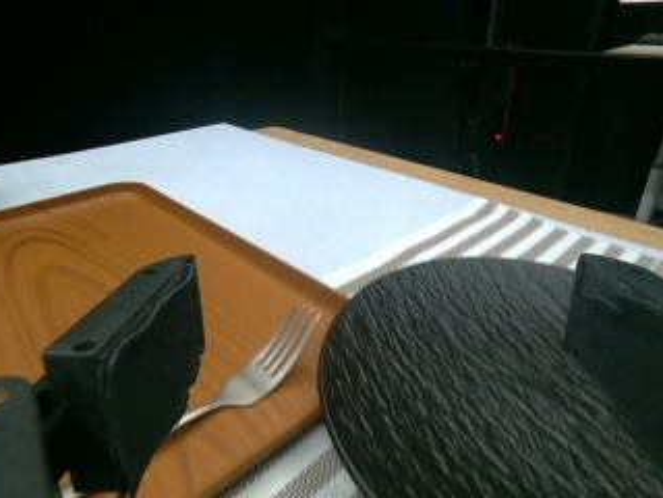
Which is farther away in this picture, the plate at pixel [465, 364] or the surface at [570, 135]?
That would be the surface at [570, 135].
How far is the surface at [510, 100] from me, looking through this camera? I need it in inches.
74.3 inches.
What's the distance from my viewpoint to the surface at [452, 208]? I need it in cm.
About 43.8 centimeters from the camera.
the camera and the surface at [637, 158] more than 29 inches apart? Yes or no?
yes
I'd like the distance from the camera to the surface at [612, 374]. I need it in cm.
The camera is 7.9 centimeters from the surface at [612, 374].
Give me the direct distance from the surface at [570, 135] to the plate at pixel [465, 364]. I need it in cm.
Around 165.4 centimeters, point to point.
